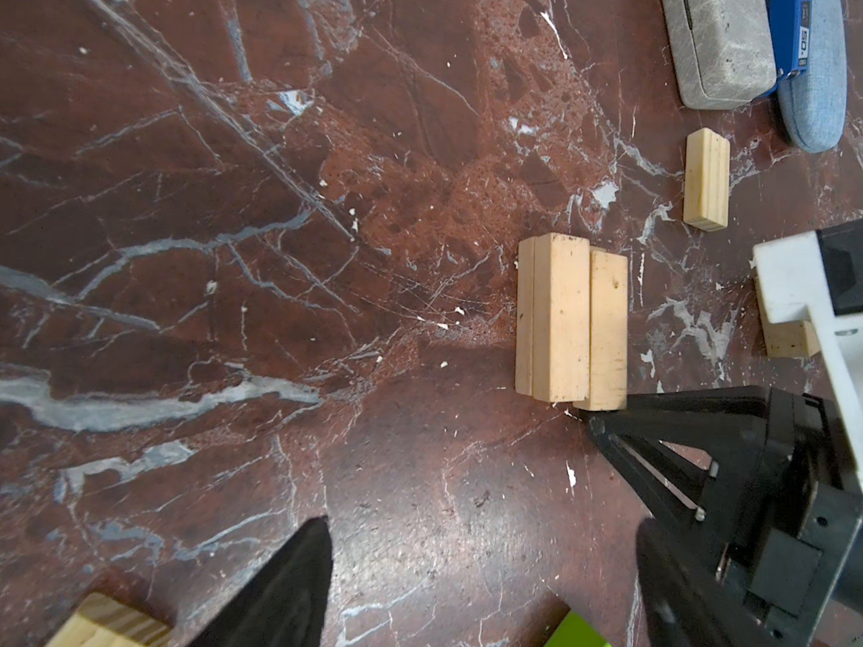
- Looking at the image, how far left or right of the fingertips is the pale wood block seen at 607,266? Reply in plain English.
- About 0.064 meters right, I think.
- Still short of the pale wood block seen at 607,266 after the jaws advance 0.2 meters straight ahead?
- no
